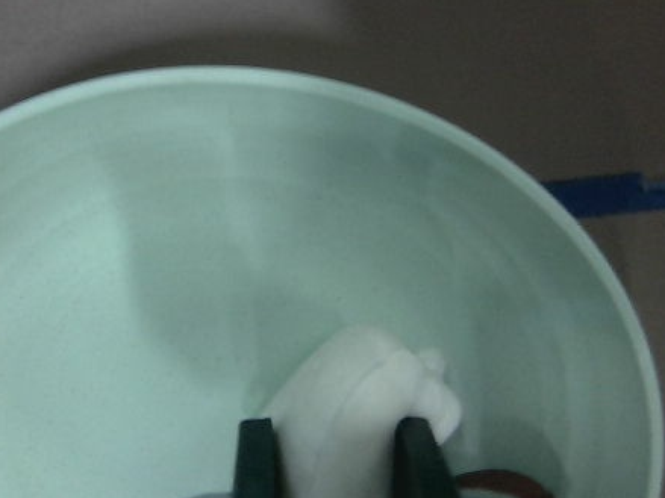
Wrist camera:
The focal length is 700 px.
1. Would you say the white bun at (358,401) or the spot at (50,469) is farther from the camera?
The spot at (50,469)
2. Work out how far the single pale green plate at (18,348) is from the camera's viewpoint. Use m. A rough figure will do.
0.17 metres
3. How far from the camera would you say the spot at (324,65) is, in m? A rough figure will do.
0.16 metres
4. Where along the depth axis is the spot at (15,379), counting from the camera, in m? A rough figure will do.
0.17 metres
5. Distance of the spot at (209,457) from the lens, in m? A rough figure will do.
0.18 metres
